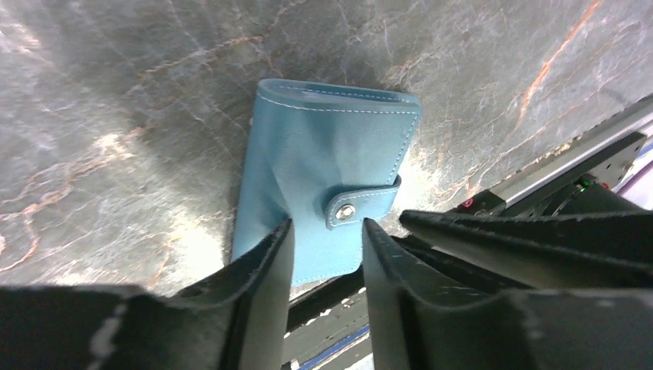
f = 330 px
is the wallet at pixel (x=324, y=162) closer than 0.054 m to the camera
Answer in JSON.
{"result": false}
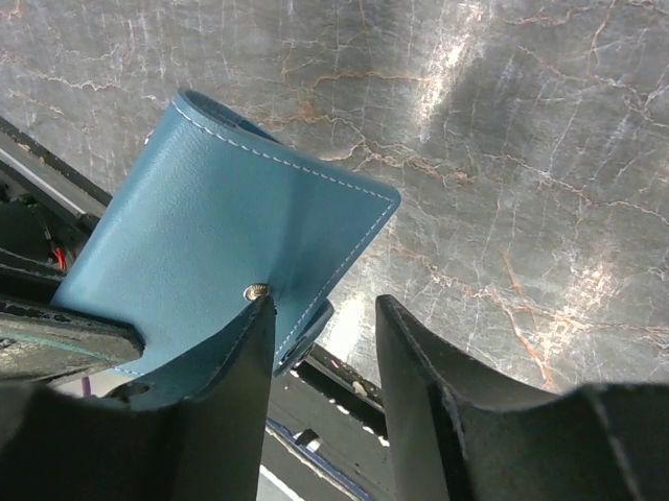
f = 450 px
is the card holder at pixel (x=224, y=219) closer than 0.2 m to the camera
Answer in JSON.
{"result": true}
